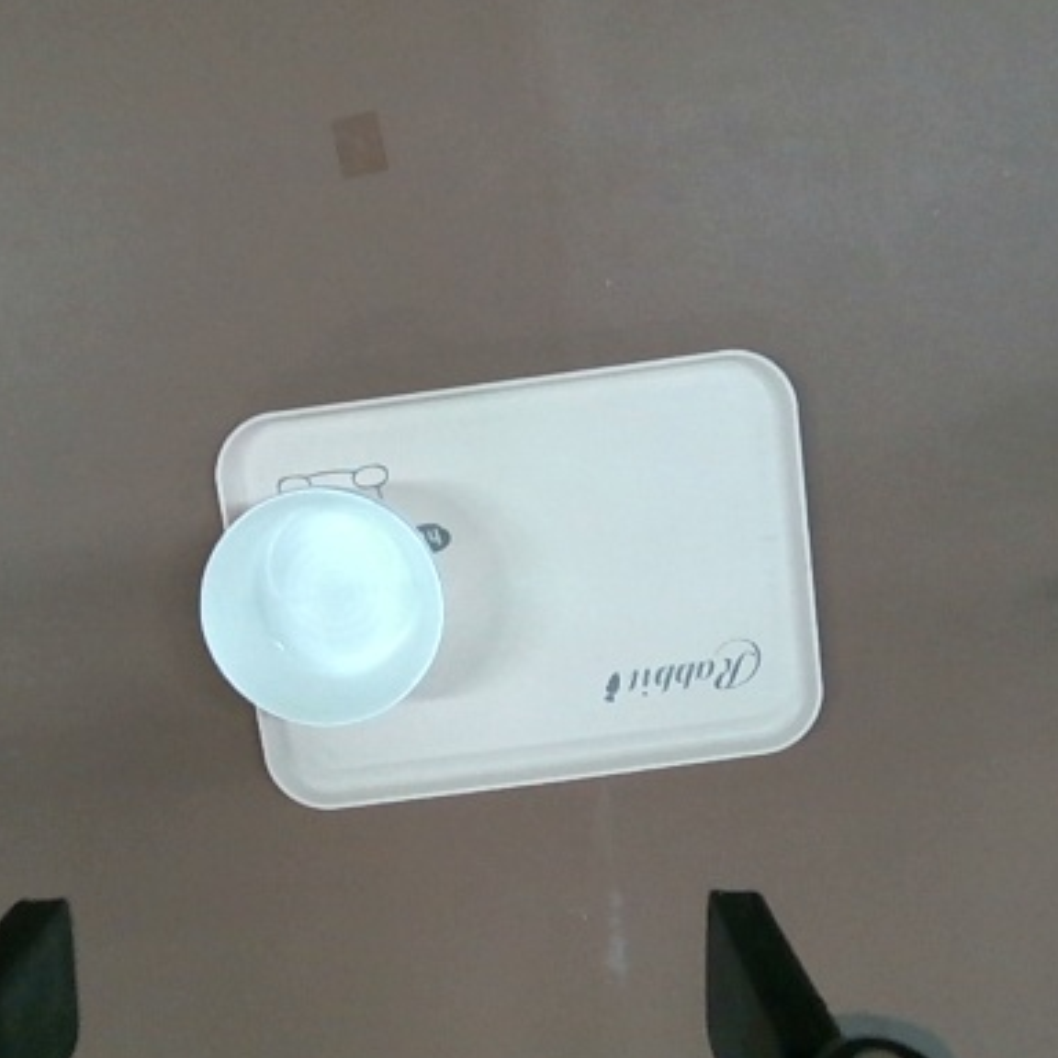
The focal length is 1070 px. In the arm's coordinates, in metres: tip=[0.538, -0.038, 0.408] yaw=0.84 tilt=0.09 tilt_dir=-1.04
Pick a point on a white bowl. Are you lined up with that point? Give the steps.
White bowl: pixel (323, 588)
Where the gripper would land: (464, 497)
Offset right in the picture ≈ -0.074 m
Offset up in the picture ≈ -0.045 m
Picture right, in the arm's axes = (cos(yaw), sin(yaw)) = (cos(0.84), sin(0.84)) = (0.667, 0.745)
Picture up, in the arm's axes = (-sin(yaw), cos(yaw)) = (-0.745, 0.667)
Move = offset right · picture right + offset up · picture up = -0.074 · (0.667, 0.745) + (-0.045) · (-0.745, 0.667) = (-0.016, -0.085) m
New position = tip + move = (0.538, -0.038) + (-0.016, -0.085) = (0.522, -0.123) m
Length of the move = √((-0.016)² + (-0.085)²) = 0.086 m
Lined up (within 0.02 m)? 0.086 ≥ 0.02, so no
